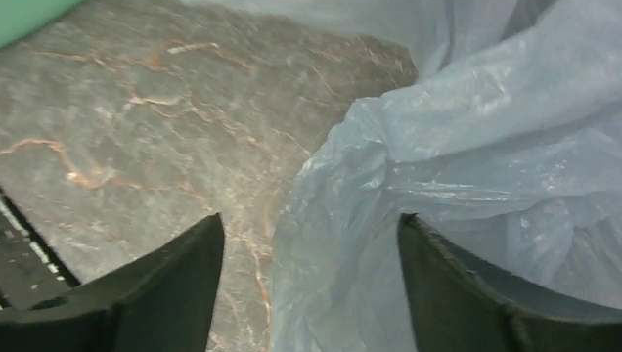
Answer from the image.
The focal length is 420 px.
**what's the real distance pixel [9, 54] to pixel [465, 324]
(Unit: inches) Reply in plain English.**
In the real scene, pixel [9, 54] and pixel [465, 324] are separated by 13 inches, point to point.

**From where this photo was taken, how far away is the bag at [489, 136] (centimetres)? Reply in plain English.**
The range from the camera to the bag at [489, 136] is 17 centimetres.

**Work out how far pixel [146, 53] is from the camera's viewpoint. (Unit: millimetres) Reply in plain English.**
The range from the camera to pixel [146, 53] is 273 millimetres.

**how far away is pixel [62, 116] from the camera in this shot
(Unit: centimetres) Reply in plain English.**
Pixel [62, 116] is at a depth of 28 centimetres.

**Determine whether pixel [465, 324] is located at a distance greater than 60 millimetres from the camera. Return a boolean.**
true

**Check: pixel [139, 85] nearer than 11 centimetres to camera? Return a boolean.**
false

